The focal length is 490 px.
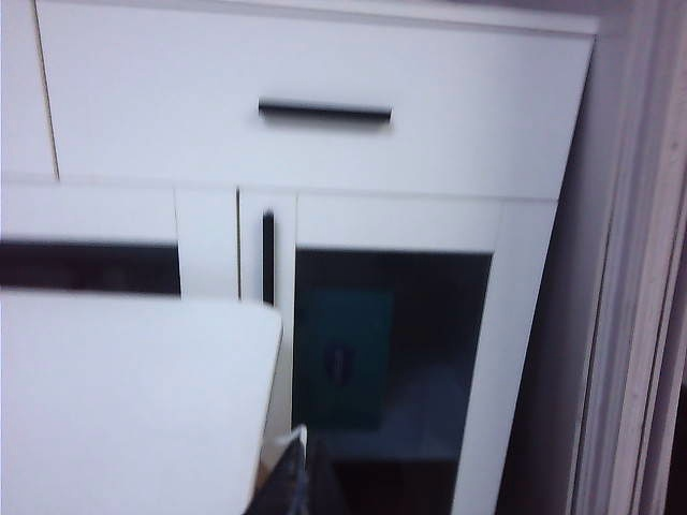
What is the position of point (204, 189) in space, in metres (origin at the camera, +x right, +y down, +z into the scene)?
(-0.173, -0.079, 0.581)

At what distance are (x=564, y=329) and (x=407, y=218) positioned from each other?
0.256 m

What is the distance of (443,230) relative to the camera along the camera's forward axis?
24.49 inches

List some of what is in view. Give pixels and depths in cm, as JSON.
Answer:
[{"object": "white table", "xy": [119, 398], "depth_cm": 38.3}]

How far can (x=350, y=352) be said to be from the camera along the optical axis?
68.4 centimetres

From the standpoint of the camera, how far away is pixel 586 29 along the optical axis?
549 mm

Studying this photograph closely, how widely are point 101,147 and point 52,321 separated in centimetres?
20.0

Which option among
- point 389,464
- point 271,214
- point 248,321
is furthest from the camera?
point 389,464

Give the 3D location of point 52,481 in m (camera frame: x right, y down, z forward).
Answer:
(-0.184, 0.140, 0.303)

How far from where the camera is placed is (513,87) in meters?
0.567

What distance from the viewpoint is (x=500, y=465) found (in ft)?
2.483

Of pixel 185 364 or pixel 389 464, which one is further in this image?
pixel 389 464

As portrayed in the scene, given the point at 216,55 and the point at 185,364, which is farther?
the point at 216,55

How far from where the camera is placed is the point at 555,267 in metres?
0.655

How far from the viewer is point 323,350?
0.680m

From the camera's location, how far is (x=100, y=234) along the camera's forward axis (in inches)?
23.28

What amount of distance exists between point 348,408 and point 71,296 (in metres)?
0.395

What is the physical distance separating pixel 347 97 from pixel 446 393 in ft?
1.445
